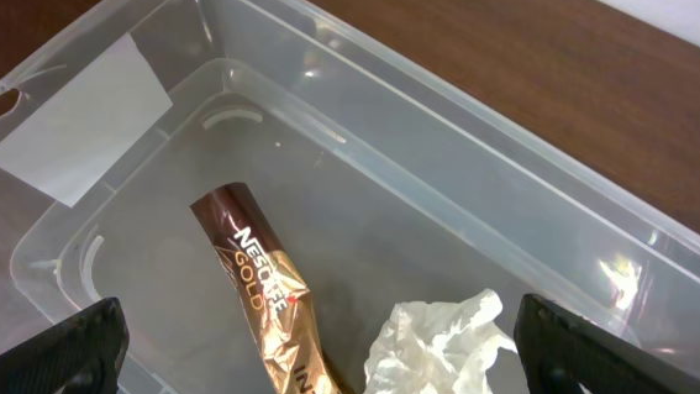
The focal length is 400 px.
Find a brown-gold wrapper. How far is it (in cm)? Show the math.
Position in the image: (268, 287)
Edges: (244, 309), (303, 282)
Apparent size = √((303 - 244)² + (309 - 282)²) = 65 px
Actual size ≈ 3.4 cm
Distance = focal length × actual size / apparent size = 400 × 3.4 / 65 = 20.9 cm
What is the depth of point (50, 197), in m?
0.208
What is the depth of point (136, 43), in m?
0.203
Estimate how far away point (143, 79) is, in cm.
21.9
